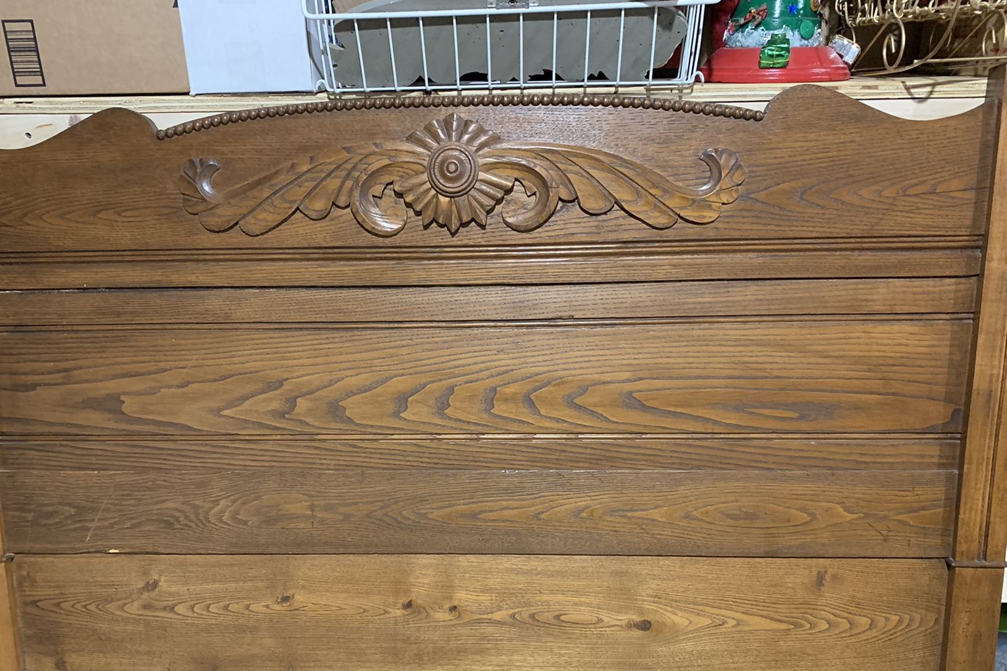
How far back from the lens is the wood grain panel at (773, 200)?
roughly 157.5 centimeters

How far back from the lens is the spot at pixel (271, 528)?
roughly 172.3 centimeters

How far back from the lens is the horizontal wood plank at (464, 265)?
roughly 162.3 centimeters

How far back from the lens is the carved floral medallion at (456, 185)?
roughly 158.8 centimeters

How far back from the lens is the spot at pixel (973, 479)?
roughly 163.4 centimeters

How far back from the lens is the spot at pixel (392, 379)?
roughly 166.1 centimeters

